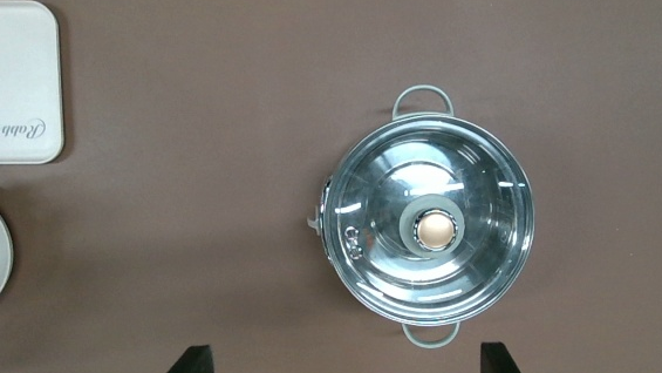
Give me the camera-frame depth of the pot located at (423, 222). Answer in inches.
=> 19.0 inches.
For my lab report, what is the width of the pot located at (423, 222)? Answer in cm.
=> 25.5 centimetres.
